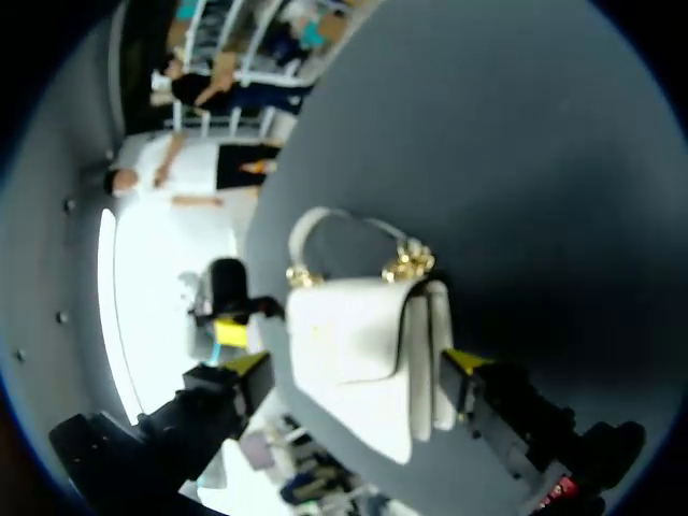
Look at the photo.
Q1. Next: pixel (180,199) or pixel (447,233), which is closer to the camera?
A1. pixel (447,233)

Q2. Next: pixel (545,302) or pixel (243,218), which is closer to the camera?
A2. pixel (545,302)

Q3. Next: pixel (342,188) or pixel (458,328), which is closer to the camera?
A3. pixel (458,328)

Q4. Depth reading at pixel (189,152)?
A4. 47.5 inches

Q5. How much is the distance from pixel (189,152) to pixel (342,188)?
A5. 67.8 inches

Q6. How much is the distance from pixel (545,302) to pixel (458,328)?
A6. 2.6 inches

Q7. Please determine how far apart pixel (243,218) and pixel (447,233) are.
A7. 119.4 inches

